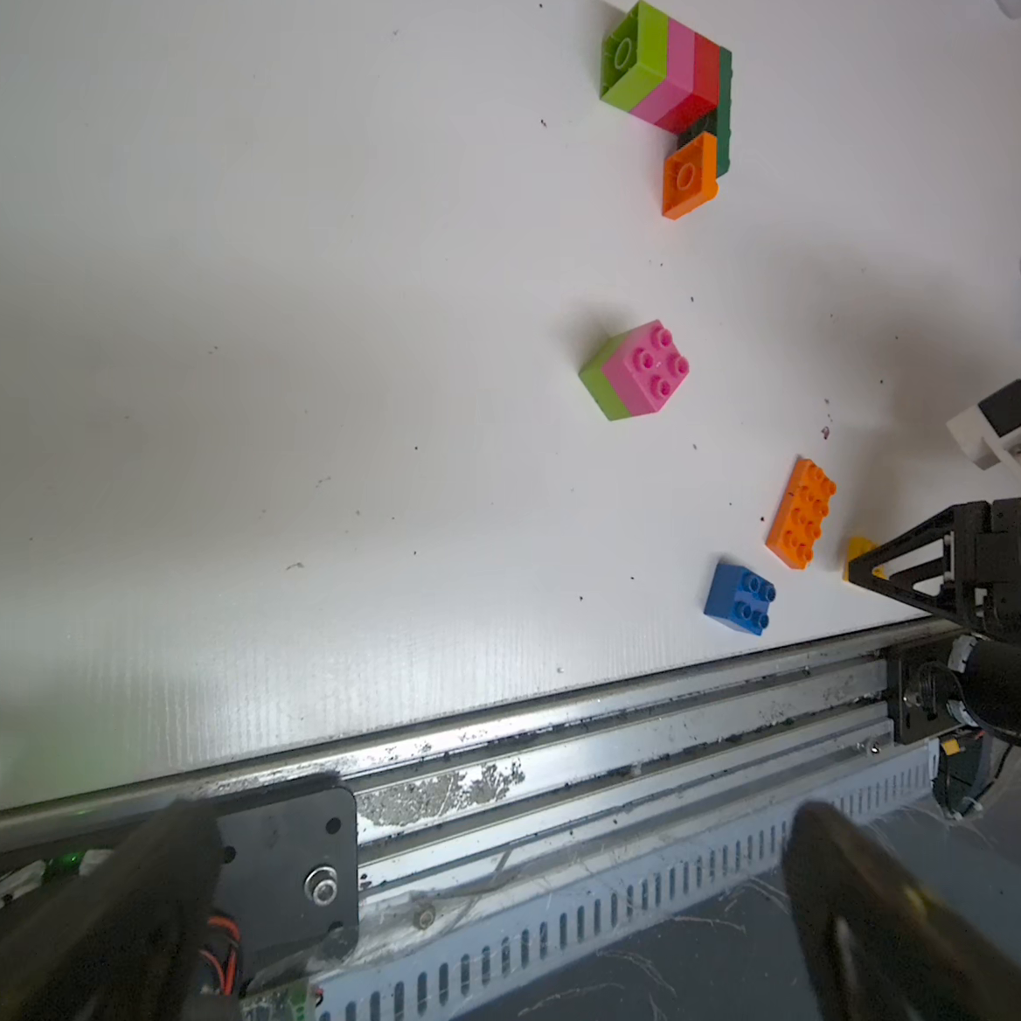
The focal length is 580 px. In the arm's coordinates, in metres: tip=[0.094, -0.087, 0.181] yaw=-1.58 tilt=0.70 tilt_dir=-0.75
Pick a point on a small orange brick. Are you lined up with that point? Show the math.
Small orange brick: pixel (804, 507)
Going straight down, the gripper lands at: (295, 640)
Error right in the picture ≈ 0.319 m
Error up in the picture ≈ 0.055 m
Picture right, in the arm's axes = (cos(yaw), sin(yaw)) = (cos(-1.58), sin(-1.58)) = (-0.009, -1.000)
Picture up, in the arm's axes = (-sin(yaw), cos(yaw)) = (1.000, -0.009)
Move = error right × picture right + error up × picture up = 0.319 × (-0.009, -1.000) + 0.055 × (1.000, -0.009) = (0.052, -0.319) m
Goal = tip + move = (0.094, -0.087) + (0.052, -0.319) = (0.146, -0.406) m
Distance to move = √(0.052² + (-0.319)²) = 0.323 m
Lined up (within 0.02 m)? 0.323 ≥ 0.02, so no
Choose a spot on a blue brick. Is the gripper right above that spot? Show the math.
Blue brick: pixel (740, 594)
Going straight down, the gripper lands at: (295, 640)
Error right in the picture ≈ 0.247 m
Error up in the picture ≈ 0.005 m
Picture right, in the arm's axes = (cos(yaw), sin(yaw)) = (cos(-1.58), sin(-1.58)) = (-0.009, -1.000)
Picture up, in the arm's axes = (-sin(yaw), cos(yaw)) = (1.000, -0.009)
Move = error right × picture right + error up × picture up = 0.247 × (-0.009, -1.000) + 0.005 × (1.000, -0.009) = (0.003, -0.247) m
Goal = tip + move = (0.094, -0.087) + (0.003, -0.247) = (0.097, -0.334) m
Distance to move = √(0.003² + (-0.247)²) = 0.247 m
Lined up (within 0.02 m)? 0.247 ≥ 0.02, so no
